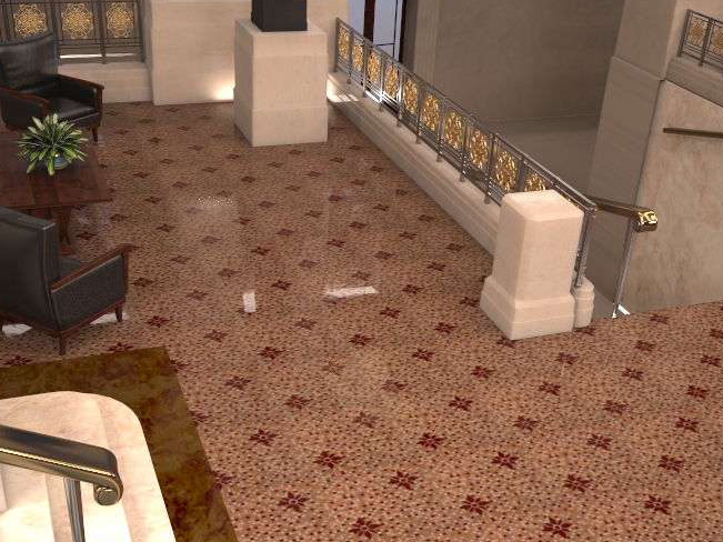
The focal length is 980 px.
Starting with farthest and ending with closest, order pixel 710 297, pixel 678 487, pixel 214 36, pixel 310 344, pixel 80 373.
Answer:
1. pixel 710 297
2. pixel 214 36
3. pixel 310 344
4. pixel 80 373
5. pixel 678 487

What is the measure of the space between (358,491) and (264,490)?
1.48 ft

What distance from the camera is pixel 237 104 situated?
931cm

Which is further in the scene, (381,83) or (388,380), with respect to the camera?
(381,83)

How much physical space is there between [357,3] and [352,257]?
11.5 m

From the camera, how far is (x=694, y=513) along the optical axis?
15.2ft

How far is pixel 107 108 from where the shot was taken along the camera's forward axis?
9671mm

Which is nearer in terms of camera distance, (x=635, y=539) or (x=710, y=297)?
(x=635, y=539)

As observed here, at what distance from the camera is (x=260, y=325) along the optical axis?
6071 mm

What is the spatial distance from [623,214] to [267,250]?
2490 millimetres

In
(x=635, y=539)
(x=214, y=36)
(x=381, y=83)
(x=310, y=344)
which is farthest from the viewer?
(x=214, y=36)

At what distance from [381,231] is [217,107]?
319 centimetres

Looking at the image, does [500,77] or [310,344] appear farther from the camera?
[500,77]

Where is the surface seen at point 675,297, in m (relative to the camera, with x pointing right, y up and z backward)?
(3.83, -0.32, -11.88)

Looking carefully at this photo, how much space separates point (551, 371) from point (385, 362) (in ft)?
3.23

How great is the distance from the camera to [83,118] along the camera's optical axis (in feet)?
28.2

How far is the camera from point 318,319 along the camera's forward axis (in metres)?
6.18

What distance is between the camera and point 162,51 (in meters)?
9.65

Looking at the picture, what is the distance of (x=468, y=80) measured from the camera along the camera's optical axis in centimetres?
1921

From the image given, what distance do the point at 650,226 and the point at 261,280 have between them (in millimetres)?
2533

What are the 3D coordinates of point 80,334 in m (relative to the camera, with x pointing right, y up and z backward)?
(-1.68, -0.38, -5.87)

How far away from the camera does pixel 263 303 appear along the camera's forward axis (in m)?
6.33

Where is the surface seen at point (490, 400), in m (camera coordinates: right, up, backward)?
(0.73, -0.73, -5.45)
